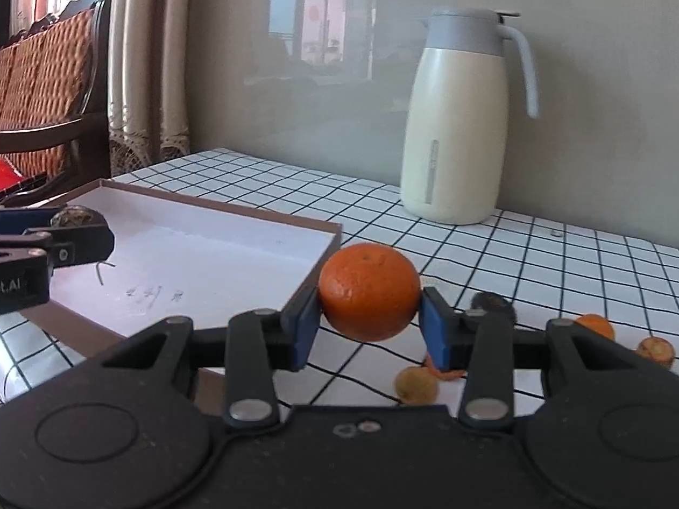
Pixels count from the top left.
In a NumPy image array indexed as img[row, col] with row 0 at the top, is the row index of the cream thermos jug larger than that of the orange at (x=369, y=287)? No
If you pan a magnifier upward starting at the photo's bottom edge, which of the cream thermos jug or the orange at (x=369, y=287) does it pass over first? The orange
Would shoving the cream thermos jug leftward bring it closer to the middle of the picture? Yes
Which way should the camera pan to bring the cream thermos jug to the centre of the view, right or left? Right
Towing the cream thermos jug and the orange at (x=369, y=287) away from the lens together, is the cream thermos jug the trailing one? No
